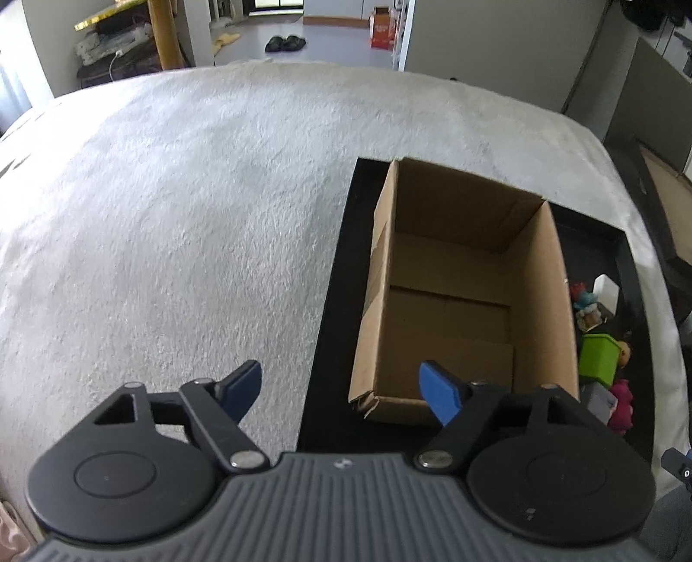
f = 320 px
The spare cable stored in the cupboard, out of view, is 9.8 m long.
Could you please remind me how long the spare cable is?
It is 9.8 m long.
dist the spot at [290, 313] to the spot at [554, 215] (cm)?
approx. 33.9 cm
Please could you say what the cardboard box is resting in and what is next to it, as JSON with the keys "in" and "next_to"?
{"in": "black tray", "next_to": "small colourful objects"}
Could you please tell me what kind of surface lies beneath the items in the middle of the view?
A large surface covered with a pale, whitish-grey cloth lies beneath them.
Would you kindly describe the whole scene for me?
The view looks down past a dark two-armed gripper at a wide, pale cloth-covered surface in a room. An open cardboard container sits on the right side in a black tray, with a few small colourful objects beside it. In the background there is a floor with a pair of dark shoes on it.
